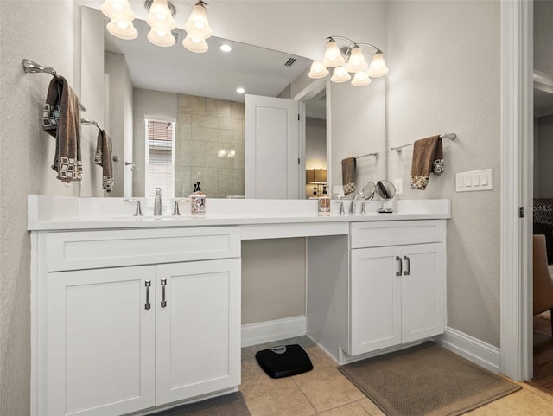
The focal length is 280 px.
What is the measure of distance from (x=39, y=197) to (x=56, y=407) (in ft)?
2.50

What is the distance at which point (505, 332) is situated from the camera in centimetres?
155

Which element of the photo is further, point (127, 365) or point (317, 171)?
point (317, 171)

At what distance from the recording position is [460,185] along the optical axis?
1795mm

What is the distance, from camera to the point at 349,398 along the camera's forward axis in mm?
1388

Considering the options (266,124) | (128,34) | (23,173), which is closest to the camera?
(23,173)

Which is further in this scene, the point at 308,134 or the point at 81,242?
the point at 308,134

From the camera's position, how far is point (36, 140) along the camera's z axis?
1.08 metres

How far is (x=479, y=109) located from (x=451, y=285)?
111 cm

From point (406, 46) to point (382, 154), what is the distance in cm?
83

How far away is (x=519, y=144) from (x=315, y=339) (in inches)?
65.3

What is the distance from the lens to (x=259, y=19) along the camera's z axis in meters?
1.90

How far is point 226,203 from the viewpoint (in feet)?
5.89

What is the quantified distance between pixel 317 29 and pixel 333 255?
5.36 feet

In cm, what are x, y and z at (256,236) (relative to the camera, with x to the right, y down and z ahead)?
(-10, 14, 140)

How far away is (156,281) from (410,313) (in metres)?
1.47

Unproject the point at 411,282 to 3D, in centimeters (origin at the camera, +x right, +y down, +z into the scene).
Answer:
(83, 45, 174)

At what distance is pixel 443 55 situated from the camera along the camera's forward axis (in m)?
1.91

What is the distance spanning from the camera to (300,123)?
2016 mm

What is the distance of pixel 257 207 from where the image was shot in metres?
1.86

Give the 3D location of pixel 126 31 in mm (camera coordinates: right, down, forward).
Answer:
(-815, -958, 1546)

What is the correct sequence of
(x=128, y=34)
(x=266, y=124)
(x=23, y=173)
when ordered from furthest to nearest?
1. (x=266, y=124)
2. (x=128, y=34)
3. (x=23, y=173)
